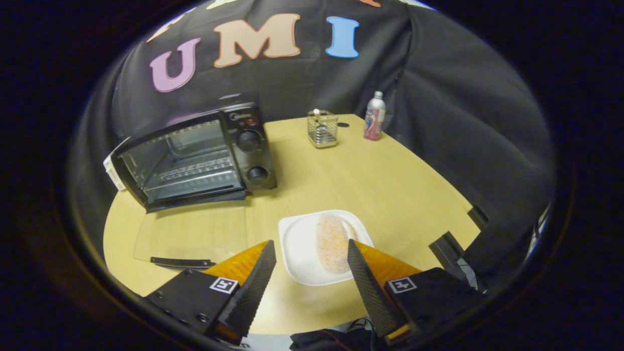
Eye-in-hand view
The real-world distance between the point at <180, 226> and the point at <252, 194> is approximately 18.4 cm.
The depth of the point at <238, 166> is 25.6 cm.
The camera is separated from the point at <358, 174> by 37.6 cm.
